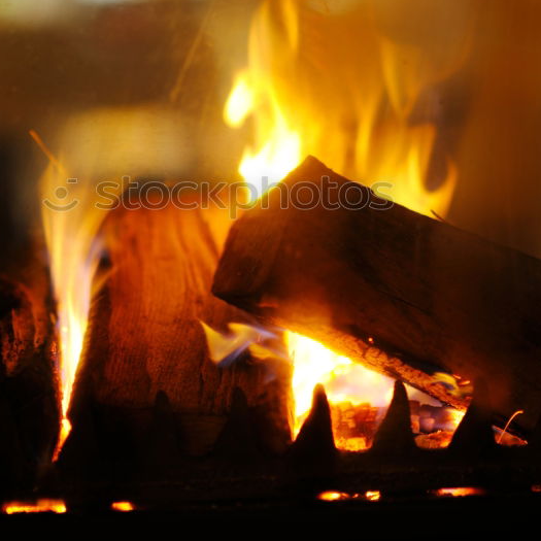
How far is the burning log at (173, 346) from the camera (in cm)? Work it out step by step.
Opposite edges: (188, 209), (188, 454)
True size ≈ 10.9 cm
Size in pixels = 454 − 209 = 245 px
Focal length ≈ 3120 px
Distance from the camera = focal length × true size / size in pixels = 3120 × 10.9 / 245 = 138.8 cm
